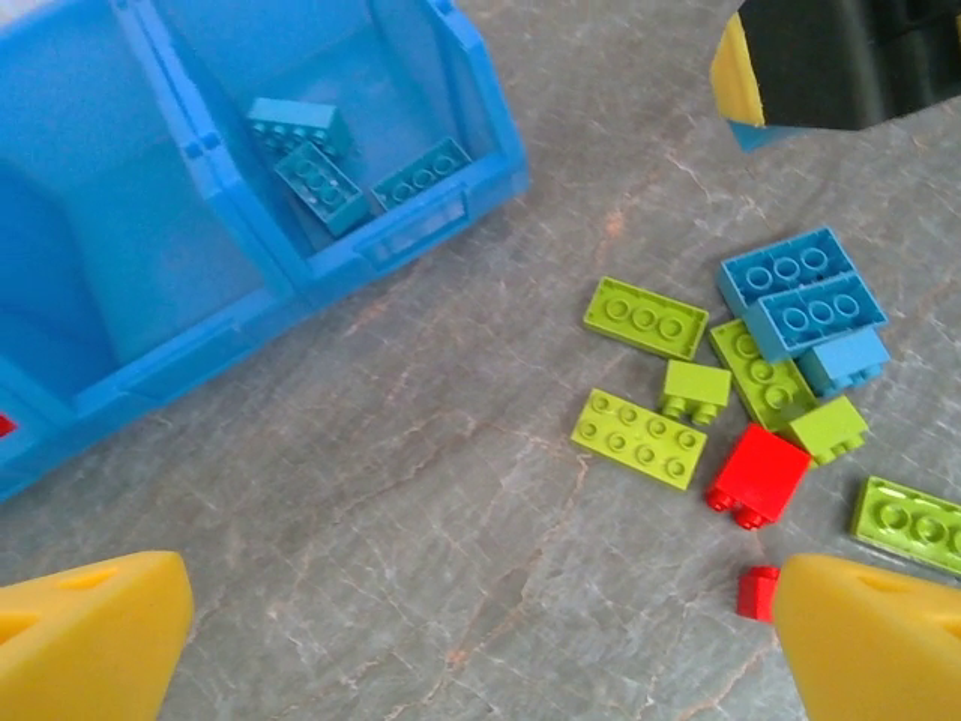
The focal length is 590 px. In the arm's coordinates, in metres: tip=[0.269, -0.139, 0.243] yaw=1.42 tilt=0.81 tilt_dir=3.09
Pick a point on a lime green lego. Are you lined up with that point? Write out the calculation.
Lime green lego: pixel (616, 428)
Spot straight below the gripper: (535, 580)
Offset right in the picture ~ 0.047 m
Offset up in the picture ~ 0.076 m
Picture right, in the arm's axes = (cos(yaw), sin(yaw)) = (cos(1.42), sin(1.42)) = (0.150, 0.989)
Picture up, in the arm's axes = (-sin(yaw), cos(yaw)) = (-0.989, 0.150)
Move = offset right * picture right + offset up * picture up = 0.047 * (0.150, 0.989) + 0.076 * (-0.989, 0.150) = (-0.068, 0.058) m
New position = tip + move = (0.269, -0.139) + (-0.068, 0.058) = (0.201, -0.081) m
Length of the move = sqrt((-0.068)**2 + 0.058**2) = 0.089 m
Lined up (within 0.02 m)? 0.089 >= 0.02, so no
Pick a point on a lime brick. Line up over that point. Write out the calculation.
Lime brick: pixel (775, 394)
Spot straight below the gripper: (535, 580)
Offset right in the picture ~ 0.133 m
Offset up in the picture ~ 0.094 m
Picture right, in the arm's axes = (cos(yaw), sin(yaw)) = (cos(1.42), sin(1.42)) = (0.150, 0.989)
Picture up, in the arm's axes = (-sin(yaw), cos(yaw)) = (-0.989, 0.150)
Move = offset right * picture right + offset up * picture up = 0.133 * (0.150, 0.989) + 0.094 * (-0.989, 0.150) = (-0.073, 0.146) m
New position = tip + move = (0.269, -0.139) + (-0.073, 0.146) = (0.196, 0.007) m
Length of the move = sqrt((-0.073)**2 + 0.146**2) = 0.163 m
Lined up to begin with (within 0.02 m)? 0.163 >= 0.02, so no
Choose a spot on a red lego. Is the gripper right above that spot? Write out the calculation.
Red lego: pixel (762, 473)
Spot straight below the gripper: (535, 580)
Offset right in the picture ~ 0.112 m
Offset up in the picture ~ 0.047 m
Picture right, in the arm's axes = (cos(yaw), sin(yaw)) = (cos(1.42), sin(1.42)) = (0.150, 0.989)
Picture up, in the arm's axes = (-sin(yaw), cos(yaw)) = (-0.989, 0.150)
Move = offset right * picture right + offset up * picture up = 0.112 * (0.150, 0.989) + 0.047 * (-0.989, 0.150) = (-0.030, 0.118) m
New position = tip + move = (0.269, -0.139) + (-0.030, 0.118) = (0.239, -0.021) m
Length of the move = sqrt((-0.030)**2 + 0.118**2) = 0.122 m
Lined up (within 0.02 m)? 0.122 >= 0.02, so no
